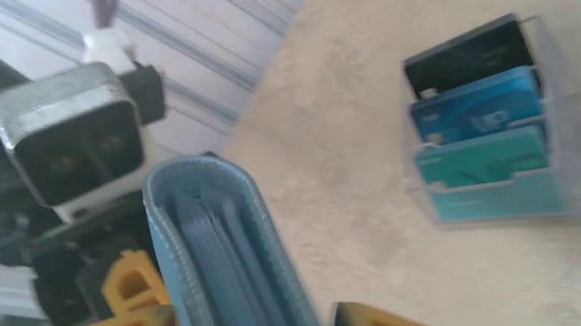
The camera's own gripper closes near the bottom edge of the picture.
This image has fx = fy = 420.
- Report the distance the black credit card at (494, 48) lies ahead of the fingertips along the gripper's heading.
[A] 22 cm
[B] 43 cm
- A
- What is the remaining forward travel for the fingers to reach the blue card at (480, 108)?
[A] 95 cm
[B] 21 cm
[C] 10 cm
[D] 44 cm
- B
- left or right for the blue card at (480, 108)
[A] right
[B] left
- A
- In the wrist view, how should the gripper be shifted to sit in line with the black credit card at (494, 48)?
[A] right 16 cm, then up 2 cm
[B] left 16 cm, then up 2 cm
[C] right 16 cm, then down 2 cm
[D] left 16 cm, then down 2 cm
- A
